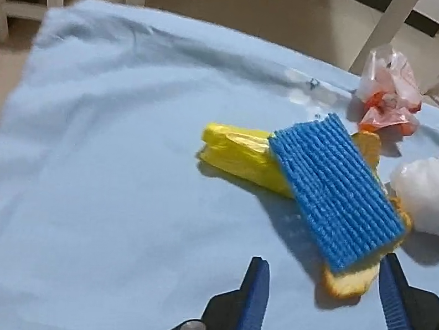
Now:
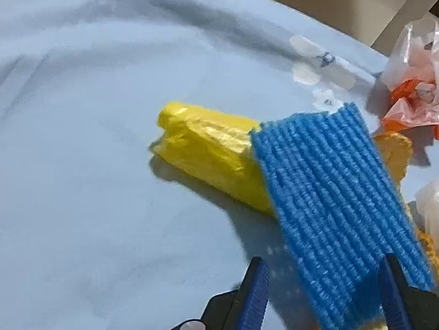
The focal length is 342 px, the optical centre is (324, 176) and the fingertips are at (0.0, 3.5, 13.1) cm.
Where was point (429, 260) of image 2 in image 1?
[399, 215]
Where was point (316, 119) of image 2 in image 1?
[311, 126]
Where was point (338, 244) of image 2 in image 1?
[333, 205]
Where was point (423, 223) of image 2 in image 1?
[395, 193]
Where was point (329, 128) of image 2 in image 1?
[320, 131]
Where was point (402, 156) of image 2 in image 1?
[374, 147]
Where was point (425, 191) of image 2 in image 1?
[395, 171]
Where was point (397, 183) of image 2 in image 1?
[372, 166]
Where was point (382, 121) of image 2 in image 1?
[359, 125]
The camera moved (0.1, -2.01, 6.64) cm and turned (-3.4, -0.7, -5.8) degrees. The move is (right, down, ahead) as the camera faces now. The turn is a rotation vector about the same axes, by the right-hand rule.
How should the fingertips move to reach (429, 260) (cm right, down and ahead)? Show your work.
In image 1: (399, 215)
Lens distortion: small
Without the rotation = (399, 215) rotated by (3.4, 0.7, 5.8) degrees = (400, 202)
Parallax in y = 202 - 260 = -58 px
Pixels from centre = 202 - 176 = 26 px
Depth = (focal length * move down - pixels from centre * move ahead) / parallax = (342 * (-2.01) - 26 * 6.64) / (-58) = (-687.42 - 172.64) / (-58) = -860.06 / (-58) = 14.8 cm
Right of the camera: about 4.8 cm
Down from the camera: about 3.9 cm
From the fingertips = (right, down, depth) - fingertips = (4.8, 3.9, 14.8) - (0.0, 3.5, 13.1) = (4.8, 0.4, 1.7) cm
Between the fingers? no
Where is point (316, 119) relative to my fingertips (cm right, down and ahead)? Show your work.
In image 1: (311, 126)
Lens distortion: small
Without the rotation = (311, 126) rotated by (3.4, 0.7, 5.8) degrees = (321, 104)
Parallax in y = 104 - 119 = -15 px
Pixels from centre = 104 - 176 = -72 px
Depth = (focal length * move down - pixels from centre * move ahead) / parallax = (342 * (-2.01) - (-72) * 6.64) / (-15) = (-687.42 - (-478.08)) / (-15) = -209.34 / (-15) = 14.0 cm
Right of the camera = (x - centre x) * depth / focal length = (316 - 324) * 14.0 / 342 = -0.3 cm
Down from the camera = (y - centre y) * depth / focal length = (119 - 176) * 14.0 / 342 = -2.3 cm
From the fingertips = (right, down, depth) - fingertips = (-0.3, -2.3, 14.0) - (0.0, 3.5, 13.1) = (-0.3, -5.8, 0.9) cm
Between the fingers? no
